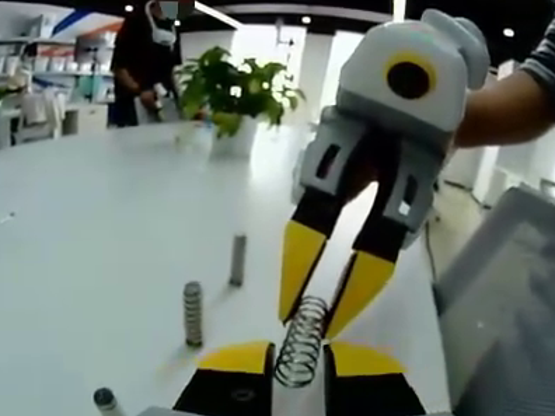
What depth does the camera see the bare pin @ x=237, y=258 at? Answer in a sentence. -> The bare pin @ x=237, y=258 sits 29 cm from the camera.
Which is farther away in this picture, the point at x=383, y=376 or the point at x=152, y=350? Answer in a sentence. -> Looking at the point at x=383, y=376 and the point at x=152, y=350, the one further back is the point at x=152, y=350.
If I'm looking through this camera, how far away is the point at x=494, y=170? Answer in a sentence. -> The distance from the camera to the point at x=494, y=170 is 361 cm.
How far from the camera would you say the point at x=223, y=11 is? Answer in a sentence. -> The point at x=223, y=11 has a depth from the camera of 483 cm.
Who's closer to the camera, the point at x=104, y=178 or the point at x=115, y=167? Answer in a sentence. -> Of the point at x=104, y=178 and the point at x=115, y=167, the camera is closer to the point at x=104, y=178.
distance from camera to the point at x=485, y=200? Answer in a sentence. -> The point at x=485, y=200 is at a depth of 371 cm.
